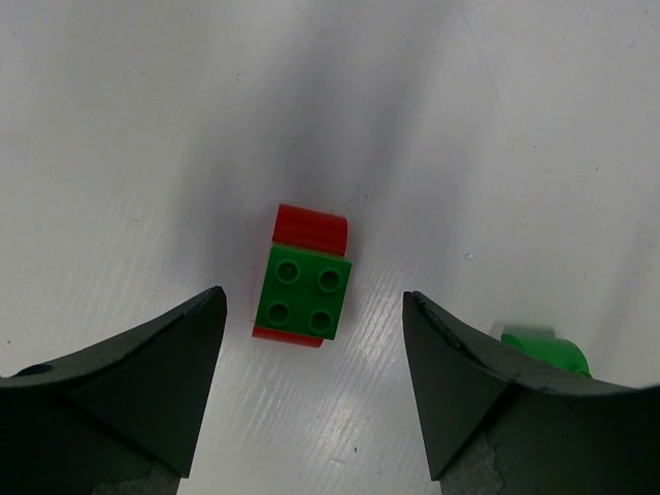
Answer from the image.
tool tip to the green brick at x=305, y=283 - 0.6 cm
